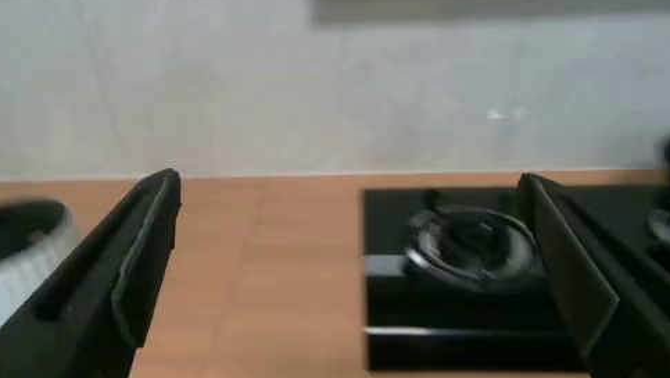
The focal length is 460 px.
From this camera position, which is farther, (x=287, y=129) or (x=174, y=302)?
(x=287, y=129)

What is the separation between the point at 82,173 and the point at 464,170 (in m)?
0.833

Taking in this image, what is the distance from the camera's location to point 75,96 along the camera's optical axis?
89.0cm

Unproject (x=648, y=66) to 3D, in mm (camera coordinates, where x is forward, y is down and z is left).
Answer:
(851, -226, -576)

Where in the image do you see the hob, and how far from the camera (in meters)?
[459,293], 0.637 meters

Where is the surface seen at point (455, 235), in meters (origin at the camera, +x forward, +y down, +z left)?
(0.730, 0.075, -0.192)

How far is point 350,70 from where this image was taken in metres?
0.852

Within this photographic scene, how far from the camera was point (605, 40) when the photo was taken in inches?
32.54

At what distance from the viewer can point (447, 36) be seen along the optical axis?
32.32 inches

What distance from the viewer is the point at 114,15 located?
80.6 centimetres

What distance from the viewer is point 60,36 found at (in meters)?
0.827

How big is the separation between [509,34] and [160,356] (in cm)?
76.3

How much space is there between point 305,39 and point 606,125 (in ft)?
2.026

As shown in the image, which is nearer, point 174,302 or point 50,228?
point 50,228

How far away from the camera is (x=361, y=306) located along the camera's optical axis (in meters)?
0.618

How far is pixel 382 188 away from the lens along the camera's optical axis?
2.940 ft

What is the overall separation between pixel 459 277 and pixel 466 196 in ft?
0.732

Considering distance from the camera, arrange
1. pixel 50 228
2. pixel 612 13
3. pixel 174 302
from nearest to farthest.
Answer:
pixel 50 228
pixel 174 302
pixel 612 13
